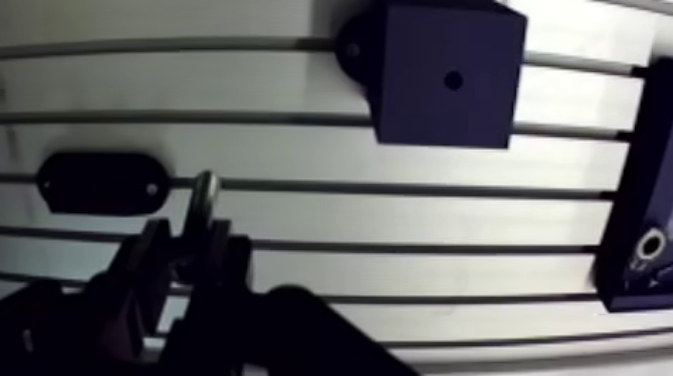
Would you say pixel (573, 262) sits under 23 inches away from the camera?
A. Yes B. No
A
Would you say pixel (366, 225) sits under 30 inches away from the camera?
A. No B. Yes
B
Would you say pixel (122, 96) sits under 20 inches away from the camera?
A. No B. Yes
B
Would you say pixel (112, 62) sits under 20 inches away from the camera?
A. Yes B. No
A
Would you say pixel (202, 136) sits under 6 inches away from the camera?
A. No B. Yes
A
Would you say pixel (369, 146) sits under 22 inches away from the camera?
A. No B. Yes
B
